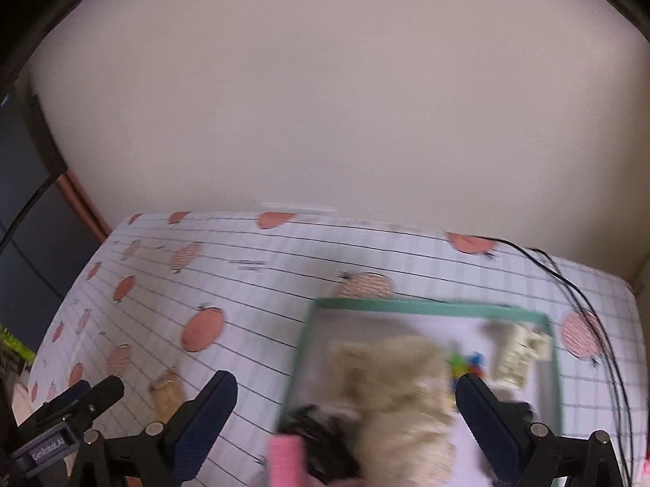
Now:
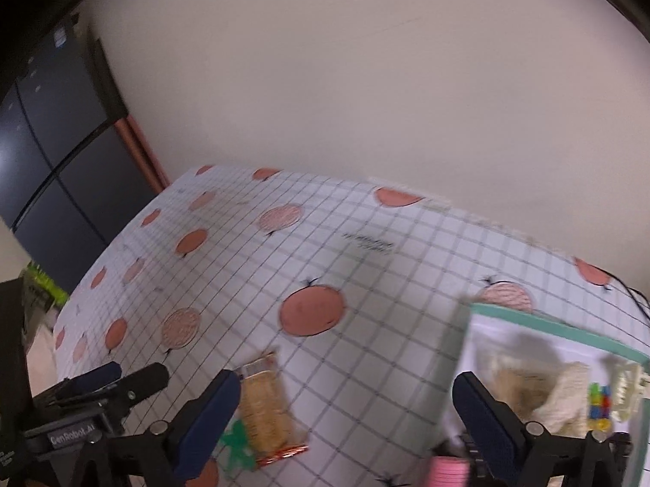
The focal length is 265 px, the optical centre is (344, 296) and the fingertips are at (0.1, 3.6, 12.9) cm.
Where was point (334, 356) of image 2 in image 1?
[217, 363]
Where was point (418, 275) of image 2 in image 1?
[283, 285]
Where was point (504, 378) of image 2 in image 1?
[343, 362]
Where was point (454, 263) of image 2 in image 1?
[315, 267]
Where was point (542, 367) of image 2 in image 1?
[385, 346]
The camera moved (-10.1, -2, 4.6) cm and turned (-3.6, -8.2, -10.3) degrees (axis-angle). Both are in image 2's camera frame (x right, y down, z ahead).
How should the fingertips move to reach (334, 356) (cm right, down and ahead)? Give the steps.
Match in image 1: (217, 363)
Lens distortion: too large to triangulate
Estimated depth ≈ 23.7 cm
Right of the camera = (x - centre x) × depth / focal length = (334 - 344) × 23.7 / 265 = -0.9 cm
Down from the camera = (y - centre y) × depth / focal length = (356 - 296) × 23.7 / 265 = 5.4 cm
Offset = (right, down, depth) - fingertips = (-0.9, 5.4, 23.7) - (0.1, 3.6, 12.9) = (-1.0, 1.8, 10.8) cm
Between the fingers? no
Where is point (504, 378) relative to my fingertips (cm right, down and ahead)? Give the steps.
Match in image 1: (343, 362)
Lens distortion: too large to triangulate
Estimated depth ≈ 16.8 cm
Right of the camera ≈ 12.2 cm
Down from the camera ≈ 6.2 cm
Offset = (right, down, depth) - fingertips = (12.2, 6.2, 16.8) - (0.1, 3.6, 12.9) = (12.1, 2.6, 3.9) cm
Between the fingers? no
